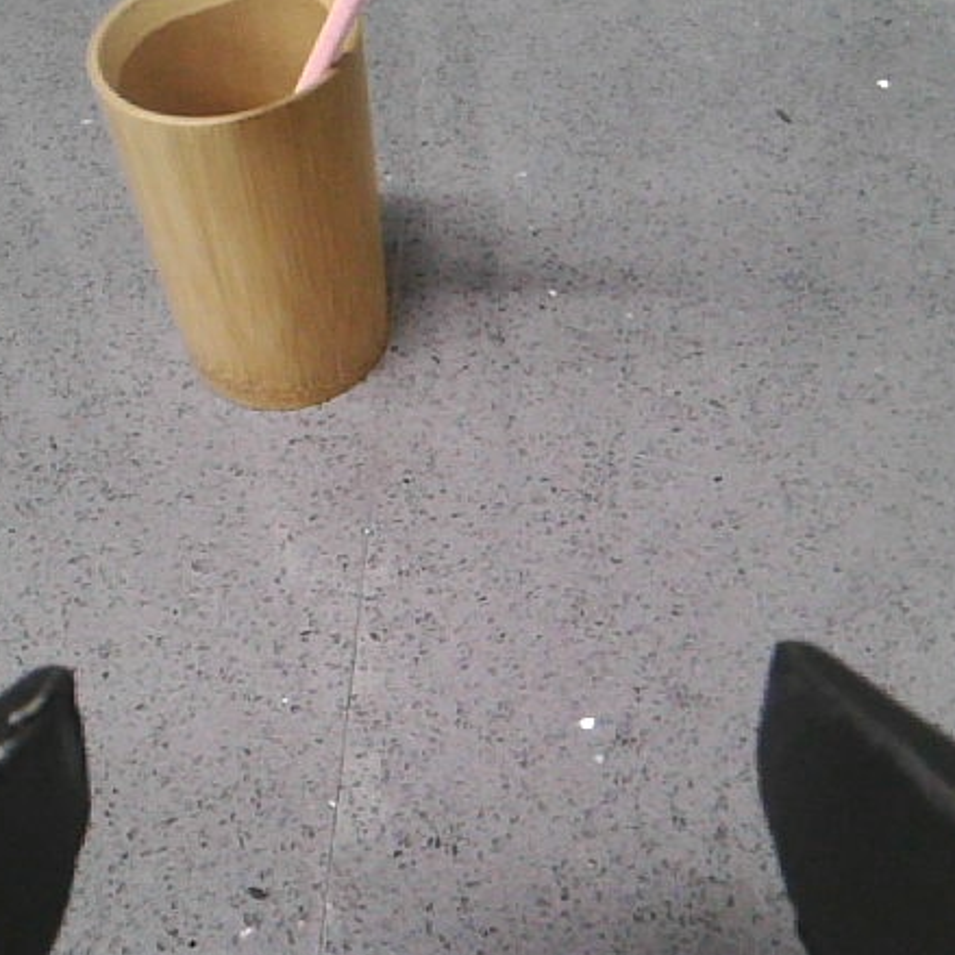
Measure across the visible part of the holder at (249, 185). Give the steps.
Real size ≈ 7.8 cm
Edge pixels: (130, 179), (378, 178)
Apparent size = √((378 − 130)² + (179 − 178)²) = 248 px
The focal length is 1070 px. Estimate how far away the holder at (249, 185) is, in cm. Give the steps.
Depth = focal length × real size / apparent size = 1070 × 7.8 / 248 = 33.7 cm
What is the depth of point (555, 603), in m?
0.344
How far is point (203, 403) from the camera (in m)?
0.401
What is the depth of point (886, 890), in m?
0.089
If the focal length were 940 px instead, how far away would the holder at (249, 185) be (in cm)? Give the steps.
Depth = focal length × real size / apparent size = 940 × 7.8 / 248 = 29.6 cm
